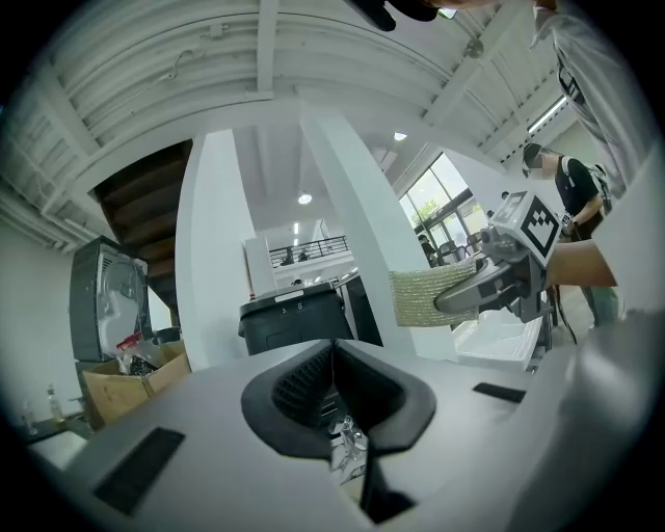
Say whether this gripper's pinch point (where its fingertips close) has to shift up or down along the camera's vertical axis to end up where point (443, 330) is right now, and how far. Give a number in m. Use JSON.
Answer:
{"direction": "down", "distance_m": 0.234}

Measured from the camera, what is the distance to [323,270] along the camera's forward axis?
6.384 m

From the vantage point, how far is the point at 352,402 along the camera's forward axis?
8.2cm

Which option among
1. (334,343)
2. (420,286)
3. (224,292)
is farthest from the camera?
(224,292)

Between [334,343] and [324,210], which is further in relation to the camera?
[324,210]

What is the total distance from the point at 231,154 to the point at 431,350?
308.8 centimetres

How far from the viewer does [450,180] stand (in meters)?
4.627

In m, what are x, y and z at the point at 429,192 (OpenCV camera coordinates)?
(3.976, -2.865, 5.531)

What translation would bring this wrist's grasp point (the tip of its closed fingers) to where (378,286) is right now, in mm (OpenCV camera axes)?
(190, 49, 544)

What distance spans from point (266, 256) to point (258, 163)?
356.4cm

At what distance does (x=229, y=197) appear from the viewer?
1.572m

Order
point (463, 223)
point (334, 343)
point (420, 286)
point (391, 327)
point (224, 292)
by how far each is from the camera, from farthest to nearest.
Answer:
point (463, 223) → point (224, 292) → point (391, 327) → point (420, 286) → point (334, 343)

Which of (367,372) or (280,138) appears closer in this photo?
(367,372)

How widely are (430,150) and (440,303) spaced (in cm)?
698.0

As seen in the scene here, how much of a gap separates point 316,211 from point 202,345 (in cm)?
637.5

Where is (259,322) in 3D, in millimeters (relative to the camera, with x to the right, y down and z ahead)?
(-356, 293, 696)

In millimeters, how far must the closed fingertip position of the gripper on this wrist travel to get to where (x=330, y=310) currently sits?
750

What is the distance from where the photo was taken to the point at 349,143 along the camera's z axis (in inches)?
30.22

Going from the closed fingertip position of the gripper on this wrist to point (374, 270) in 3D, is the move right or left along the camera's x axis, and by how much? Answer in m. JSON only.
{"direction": "right", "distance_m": 0.173}

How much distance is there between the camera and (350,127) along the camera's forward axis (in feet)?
2.766

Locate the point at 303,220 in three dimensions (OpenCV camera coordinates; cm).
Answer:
(-118.7, -173.8, 634.3)

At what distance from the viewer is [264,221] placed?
575.7 cm

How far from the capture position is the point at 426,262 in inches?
24.83

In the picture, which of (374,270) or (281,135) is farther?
(281,135)

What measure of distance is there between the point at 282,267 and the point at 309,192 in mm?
3049

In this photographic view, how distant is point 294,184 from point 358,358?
18.848 feet

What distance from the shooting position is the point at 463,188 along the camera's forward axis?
4.262 metres
